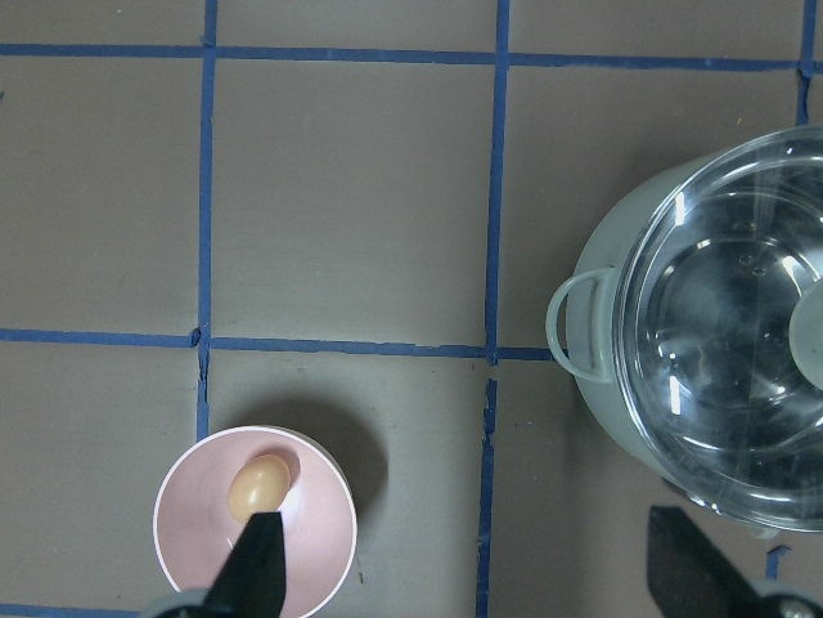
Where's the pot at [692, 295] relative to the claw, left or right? Right, judging by the image.
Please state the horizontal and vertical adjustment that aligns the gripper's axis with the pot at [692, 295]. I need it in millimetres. The in-plane displacement from the gripper axis to the pot at [692, 295] amounts to 194 millimetres to the right and 36 millimetres up.
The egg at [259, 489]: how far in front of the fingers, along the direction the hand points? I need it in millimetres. 288 millimetres from the fingertips.
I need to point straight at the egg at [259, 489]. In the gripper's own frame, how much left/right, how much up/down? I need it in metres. It's 0.135 metres to the left and 0.114 metres down in the gripper's frame.
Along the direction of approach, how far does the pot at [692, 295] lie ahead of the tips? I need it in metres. Still 0.295 metres.
